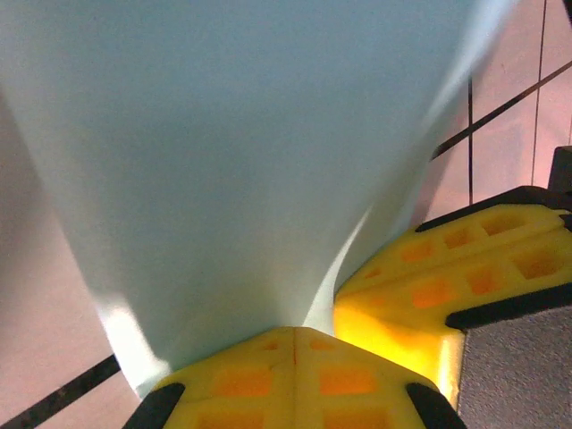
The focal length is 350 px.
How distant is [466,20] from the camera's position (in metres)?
0.135

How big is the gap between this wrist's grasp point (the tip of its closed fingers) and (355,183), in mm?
49

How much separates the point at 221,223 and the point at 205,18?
0.039m

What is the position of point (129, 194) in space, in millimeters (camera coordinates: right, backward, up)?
(-26, -60, 4)

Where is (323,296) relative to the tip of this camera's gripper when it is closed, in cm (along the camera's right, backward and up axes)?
(1.0, -0.9, 1.1)

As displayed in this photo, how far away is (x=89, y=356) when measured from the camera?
0.062 meters

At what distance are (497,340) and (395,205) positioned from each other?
0.190ft

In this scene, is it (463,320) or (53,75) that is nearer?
(53,75)

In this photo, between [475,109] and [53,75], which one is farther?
[475,109]

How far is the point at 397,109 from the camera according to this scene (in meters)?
0.113

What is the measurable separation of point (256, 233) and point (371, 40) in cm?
6.3

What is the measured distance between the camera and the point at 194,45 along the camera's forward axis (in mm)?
63

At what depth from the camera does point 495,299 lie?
0.075m

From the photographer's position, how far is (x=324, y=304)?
0.339 ft

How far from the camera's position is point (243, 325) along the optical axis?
0.277 feet

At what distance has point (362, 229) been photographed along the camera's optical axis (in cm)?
10.9

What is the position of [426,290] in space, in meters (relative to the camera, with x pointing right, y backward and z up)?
(0.036, -0.090, -0.019)

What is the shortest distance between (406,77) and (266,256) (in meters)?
0.075

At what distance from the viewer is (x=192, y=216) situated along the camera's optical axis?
0.069 m

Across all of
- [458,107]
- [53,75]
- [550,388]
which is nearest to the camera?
[53,75]

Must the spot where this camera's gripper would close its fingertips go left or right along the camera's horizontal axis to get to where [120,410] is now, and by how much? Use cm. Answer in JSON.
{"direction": "left", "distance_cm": 3.3}

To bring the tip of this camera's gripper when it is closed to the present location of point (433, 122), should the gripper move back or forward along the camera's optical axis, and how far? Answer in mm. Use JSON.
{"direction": "forward", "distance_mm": 37}

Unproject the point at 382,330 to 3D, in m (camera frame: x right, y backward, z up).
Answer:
(0.024, -0.087, -0.028)

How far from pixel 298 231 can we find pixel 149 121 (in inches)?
1.80

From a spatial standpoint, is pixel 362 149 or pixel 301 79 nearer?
pixel 301 79

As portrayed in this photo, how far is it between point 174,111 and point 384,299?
0.068 metres

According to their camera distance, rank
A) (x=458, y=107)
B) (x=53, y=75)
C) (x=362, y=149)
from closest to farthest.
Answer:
(x=53, y=75), (x=362, y=149), (x=458, y=107)
